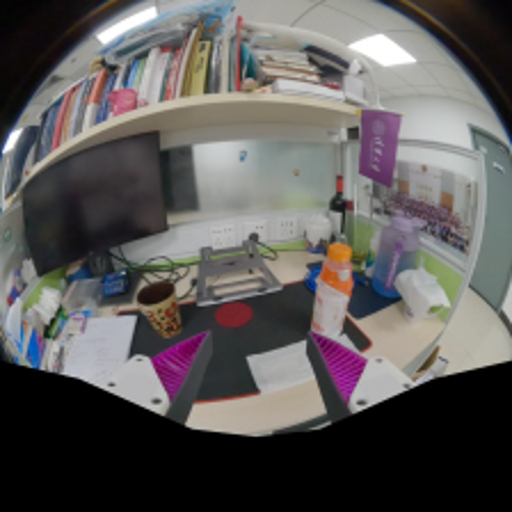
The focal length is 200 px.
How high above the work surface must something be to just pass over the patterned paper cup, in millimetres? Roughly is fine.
The top of the patterned paper cup is 105 millimeters above the work surface.
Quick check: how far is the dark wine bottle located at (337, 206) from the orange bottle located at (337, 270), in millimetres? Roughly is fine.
The orange bottle located at (337, 270) lies at a distance from the dark wine bottle located at (337, 206) of about 456 millimeters.
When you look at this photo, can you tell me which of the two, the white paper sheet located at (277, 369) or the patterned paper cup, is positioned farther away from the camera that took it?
In terms of distance to the camera, between the white paper sheet located at (277, 369) and the patterned paper cup the larger belongs to the patterned paper cup.
